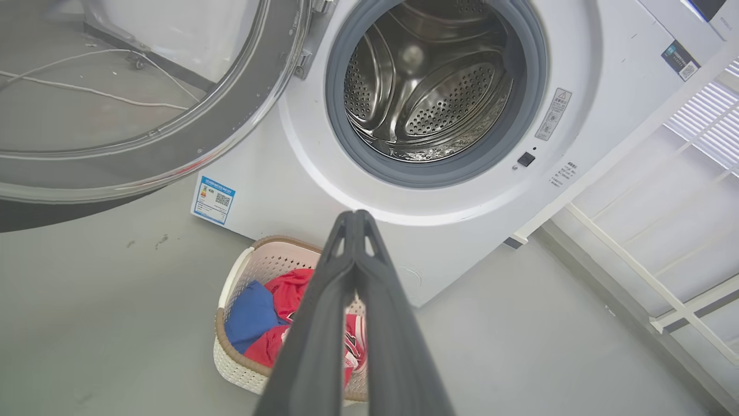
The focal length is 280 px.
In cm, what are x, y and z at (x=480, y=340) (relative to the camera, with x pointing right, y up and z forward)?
(32.9, -41.1, 81.8)

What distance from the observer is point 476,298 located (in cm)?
95.2

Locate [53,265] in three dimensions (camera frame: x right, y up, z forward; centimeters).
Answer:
(-52.3, -10.9, 44.4)

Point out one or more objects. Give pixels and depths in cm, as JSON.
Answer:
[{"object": "basket", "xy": [231, 277], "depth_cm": 40.2}, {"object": "door", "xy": [190, 132], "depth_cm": 29.7}]

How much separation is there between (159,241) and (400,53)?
28.55 inches

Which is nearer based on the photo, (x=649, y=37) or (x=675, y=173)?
(x=649, y=37)

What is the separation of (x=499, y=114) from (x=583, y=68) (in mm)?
129

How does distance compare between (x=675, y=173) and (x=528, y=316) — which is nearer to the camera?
(x=528, y=316)

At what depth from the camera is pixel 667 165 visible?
1.376 m

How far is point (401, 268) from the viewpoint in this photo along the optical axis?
2.138 ft

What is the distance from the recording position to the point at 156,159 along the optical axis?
0.880ft

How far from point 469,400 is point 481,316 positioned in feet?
0.959

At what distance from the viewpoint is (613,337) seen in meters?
1.220

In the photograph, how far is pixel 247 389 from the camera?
0.427 meters

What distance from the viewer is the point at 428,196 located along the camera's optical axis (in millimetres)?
557

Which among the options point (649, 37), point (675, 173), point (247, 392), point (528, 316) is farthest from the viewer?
point (675, 173)

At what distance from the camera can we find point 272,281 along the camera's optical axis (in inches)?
22.45

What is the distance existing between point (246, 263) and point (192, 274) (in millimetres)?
167
